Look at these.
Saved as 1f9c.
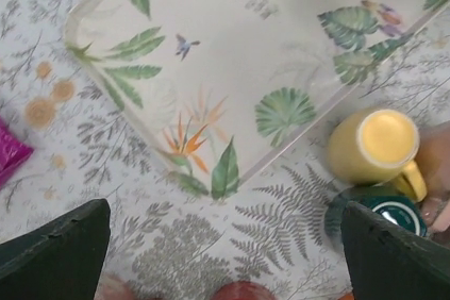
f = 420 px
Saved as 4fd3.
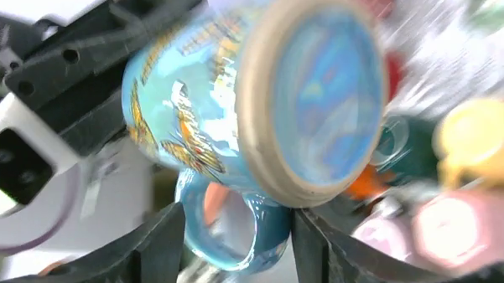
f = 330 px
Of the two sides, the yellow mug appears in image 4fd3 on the right.
